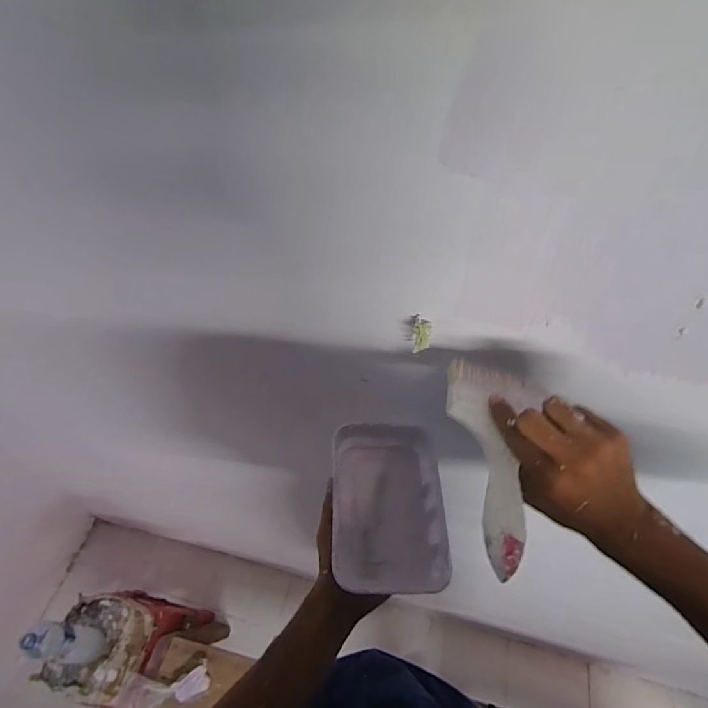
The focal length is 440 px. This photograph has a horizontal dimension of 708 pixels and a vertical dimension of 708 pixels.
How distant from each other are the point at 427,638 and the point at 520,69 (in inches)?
72.39

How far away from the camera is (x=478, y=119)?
10.38 inches

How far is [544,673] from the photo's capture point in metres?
1.608

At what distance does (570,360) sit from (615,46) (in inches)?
9.94

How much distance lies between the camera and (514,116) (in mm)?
256

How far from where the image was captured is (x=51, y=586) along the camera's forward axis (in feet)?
5.208

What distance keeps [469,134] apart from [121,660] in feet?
4.879

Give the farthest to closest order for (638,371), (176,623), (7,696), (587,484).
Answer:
1. (7,696)
2. (176,623)
3. (638,371)
4. (587,484)

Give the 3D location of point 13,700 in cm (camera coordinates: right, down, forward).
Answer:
(-116.4, 118.2, 150.9)

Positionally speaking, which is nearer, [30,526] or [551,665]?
[30,526]

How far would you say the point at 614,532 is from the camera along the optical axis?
0.324m

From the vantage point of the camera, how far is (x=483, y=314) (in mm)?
390

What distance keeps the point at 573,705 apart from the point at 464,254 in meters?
1.927

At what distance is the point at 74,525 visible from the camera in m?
1.583

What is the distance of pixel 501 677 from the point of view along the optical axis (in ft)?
5.205

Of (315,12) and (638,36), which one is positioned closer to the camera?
(638,36)

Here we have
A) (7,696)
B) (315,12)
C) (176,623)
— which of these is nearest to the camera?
(315,12)

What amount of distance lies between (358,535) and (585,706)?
1721 millimetres

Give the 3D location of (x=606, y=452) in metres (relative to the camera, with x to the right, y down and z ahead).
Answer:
(0.178, 0.070, 0.312)

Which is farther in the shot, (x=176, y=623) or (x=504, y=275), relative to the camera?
(x=176, y=623)

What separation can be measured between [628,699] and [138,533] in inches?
74.34

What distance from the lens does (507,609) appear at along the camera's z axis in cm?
163.9

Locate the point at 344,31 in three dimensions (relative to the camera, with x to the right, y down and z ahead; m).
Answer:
(-0.005, -0.188, 0.258)
